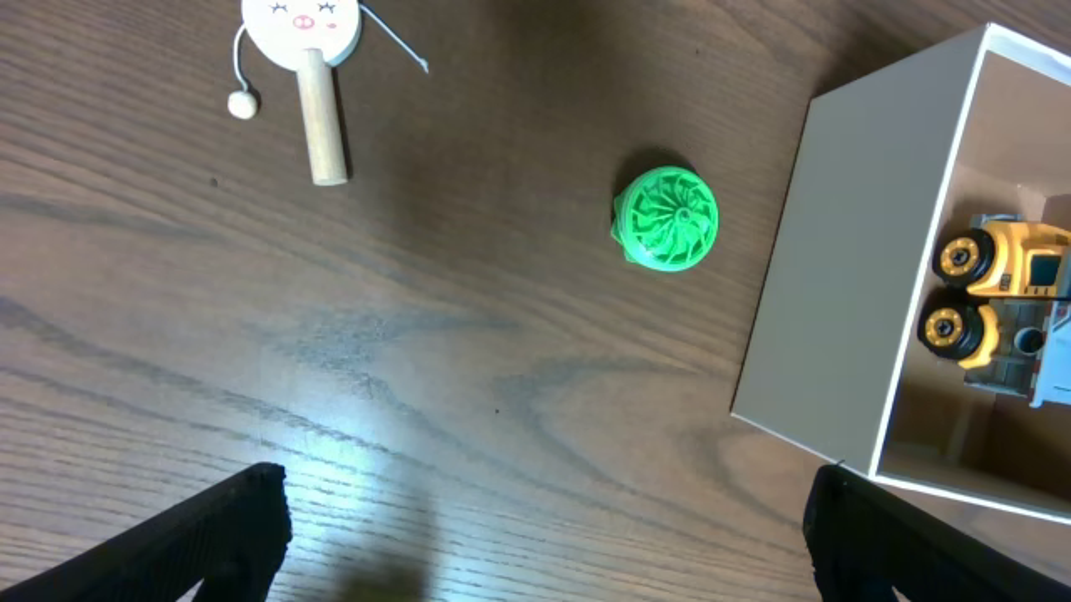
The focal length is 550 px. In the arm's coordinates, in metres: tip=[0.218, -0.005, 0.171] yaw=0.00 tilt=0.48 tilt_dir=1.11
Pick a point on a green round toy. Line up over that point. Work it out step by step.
Green round toy: at (663, 231)
Where the gripper would land: (455, 357)
Offset right in the image: about 0.097 m
Offset up in the image: about 0.063 m
Image right, in the arm's axes = (cos(yaw), sin(yaw)) = (cos(0.00), sin(0.00)) = (1.000, 0.000)
Image up, in the arm's axes = (-sin(yaw), cos(yaw)) = (0.000, 1.000)
Move = offset right * image right + offset up * image up = 0.097 * (1.000, 0.000) + 0.063 * (0.000, 1.000) = (0.097, 0.063) m
Goal = tip + move = (0.218, -0.005) + (0.097, 0.063) = (0.315, 0.058) m
Length of the move = sqrt(0.097^2 + 0.063^2) = 0.116 m
Lined up to begin with (within 0.02 m)? 0.116 >= 0.02, so no
